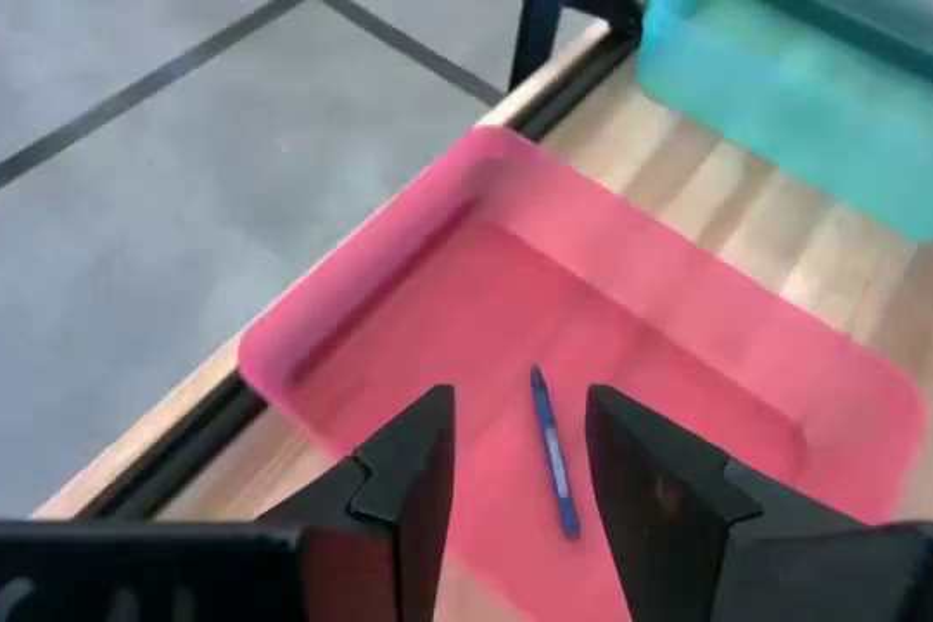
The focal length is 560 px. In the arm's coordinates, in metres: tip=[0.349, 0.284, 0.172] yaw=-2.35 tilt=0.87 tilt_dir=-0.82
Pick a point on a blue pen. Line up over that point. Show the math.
Blue pen: at (565, 503)
Going straight down, the gripper lands at: (483, 547)
Gap right in the picture ≈ 0.040 m
Gap up in the picture ≈ 0.019 m
Picture right, in the arm's axes = (cos(yaw), sin(yaw)) = (cos(-2.35), sin(-2.35)) = (-0.703, -0.711)
Picture up, in the arm's axes = (-sin(yaw), cos(yaw)) = (0.711, -0.703)
Move = gap right · picture right + gap up · picture up = 0.040 · (-0.703, -0.711) + 0.019 · (0.711, -0.703) = (-0.015, -0.042) m
Goal = tip + move = (0.349, 0.284) + (-0.015, -0.042) = (0.334, 0.242) m
Distance to move = √((-0.015)² + (-0.042)²) = 0.045 m
Lined up already (within 0.02 m)? 0.045 ≥ 0.02, so no
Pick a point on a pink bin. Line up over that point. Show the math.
Pink bin: at (507, 270)
Going straight down, the gripper lands at: (483, 547)
Gap right in the picture ≈ 0.014 m
Gap up in the picture ≈ 0.155 m
Picture right, in the arm's axes = (cos(yaw), sin(yaw)) = (cos(-2.35), sin(-2.35)) = (-0.703, -0.711)
Picture up, in the arm's axes = (-sin(yaw), cos(yaw)) = (0.711, -0.703)
Move = gap right · picture right + gap up · picture up = 0.014 · (-0.703, -0.711) + 0.155 · (0.711, -0.703) = (0.100, -0.119) m
Goal = tip + move = (0.349, 0.284) + (0.100, -0.119) = (0.449, 0.165) m
Distance to move = √(0.100² + (-0.119)²) = 0.155 m
Lined up already (within 0.02 m)? 0.155 ≥ 0.02, so no
